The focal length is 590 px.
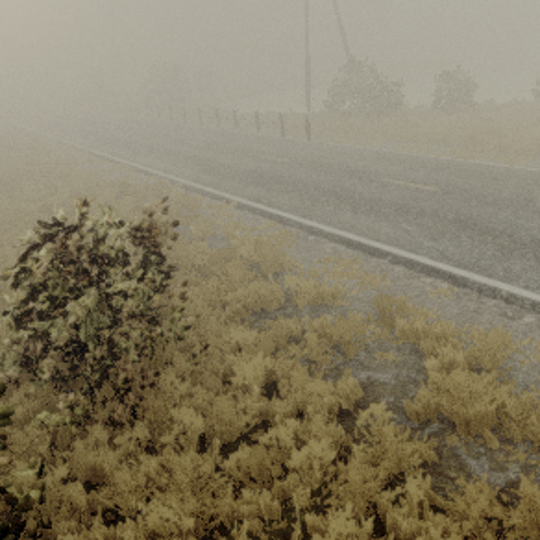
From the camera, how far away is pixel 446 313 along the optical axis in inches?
361

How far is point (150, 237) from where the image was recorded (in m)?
7.11

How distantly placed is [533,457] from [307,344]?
3335 millimetres

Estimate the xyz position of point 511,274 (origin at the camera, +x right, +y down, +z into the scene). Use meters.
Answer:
(4.02, 0.13, 9.90)

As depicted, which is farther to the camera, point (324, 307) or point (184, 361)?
point (324, 307)

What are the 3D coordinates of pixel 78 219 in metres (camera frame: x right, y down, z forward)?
(-2.19, -0.53, 7.00)

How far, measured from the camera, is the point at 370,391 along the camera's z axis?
24.0 ft

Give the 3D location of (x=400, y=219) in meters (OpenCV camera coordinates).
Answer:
(2.93, -1.05, 13.55)

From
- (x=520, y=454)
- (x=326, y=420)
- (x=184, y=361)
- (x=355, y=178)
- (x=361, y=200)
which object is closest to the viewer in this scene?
(x=520, y=454)

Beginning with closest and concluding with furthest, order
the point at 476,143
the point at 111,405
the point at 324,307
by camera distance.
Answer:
1. the point at 111,405
2. the point at 324,307
3. the point at 476,143

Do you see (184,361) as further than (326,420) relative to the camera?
Yes

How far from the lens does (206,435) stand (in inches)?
269

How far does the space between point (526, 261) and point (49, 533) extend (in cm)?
858

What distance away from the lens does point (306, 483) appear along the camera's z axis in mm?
5855

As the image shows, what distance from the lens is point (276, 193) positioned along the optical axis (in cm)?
1743

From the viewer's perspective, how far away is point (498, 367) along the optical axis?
24.1ft

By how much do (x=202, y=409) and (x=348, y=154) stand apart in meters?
16.8

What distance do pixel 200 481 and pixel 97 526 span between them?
1.05 metres

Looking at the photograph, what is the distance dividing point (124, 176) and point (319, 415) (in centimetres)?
1879

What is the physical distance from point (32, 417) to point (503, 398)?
572 centimetres

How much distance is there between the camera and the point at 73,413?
728 cm

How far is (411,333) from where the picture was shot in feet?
27.4

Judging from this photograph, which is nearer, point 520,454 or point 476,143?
point 520,454
